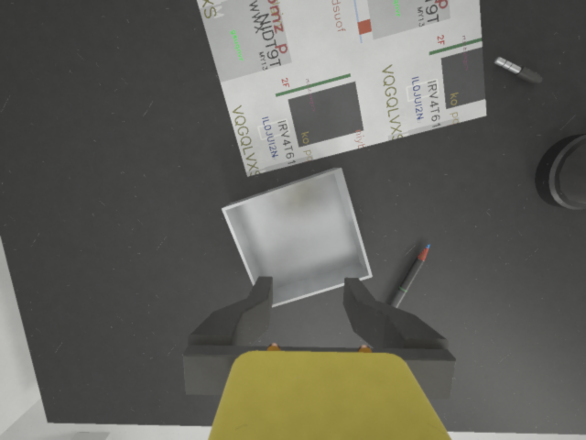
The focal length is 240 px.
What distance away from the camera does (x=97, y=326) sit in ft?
1.132

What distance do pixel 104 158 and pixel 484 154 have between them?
0.470m

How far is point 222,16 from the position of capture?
0.852 ft

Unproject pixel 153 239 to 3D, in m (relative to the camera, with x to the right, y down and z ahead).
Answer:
(-0.186, 0.026, 0.316)

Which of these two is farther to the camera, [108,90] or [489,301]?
[489,301]

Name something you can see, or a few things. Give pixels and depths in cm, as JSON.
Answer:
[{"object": "plug", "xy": [519, 71], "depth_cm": 26.5}, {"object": "marker", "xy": [409, 278], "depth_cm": 31.8}, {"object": "tray", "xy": [300, 236], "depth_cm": 31.2}]

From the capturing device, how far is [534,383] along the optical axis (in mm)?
369

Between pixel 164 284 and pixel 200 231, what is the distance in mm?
95

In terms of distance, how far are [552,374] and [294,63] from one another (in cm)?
58.4

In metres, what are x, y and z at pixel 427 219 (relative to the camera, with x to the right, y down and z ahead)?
(0.176, -0.001, 0.311)

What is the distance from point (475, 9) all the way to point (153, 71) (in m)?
0.365

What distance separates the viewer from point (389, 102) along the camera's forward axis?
0.279 meters

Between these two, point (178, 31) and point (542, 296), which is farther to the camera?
point (542, 296)

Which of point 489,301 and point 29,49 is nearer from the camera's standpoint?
point 29,49

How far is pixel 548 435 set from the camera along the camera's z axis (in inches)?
59.16

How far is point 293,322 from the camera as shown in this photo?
34.4 centimetres

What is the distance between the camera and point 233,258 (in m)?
0.322

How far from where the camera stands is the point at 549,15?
10.24 inches
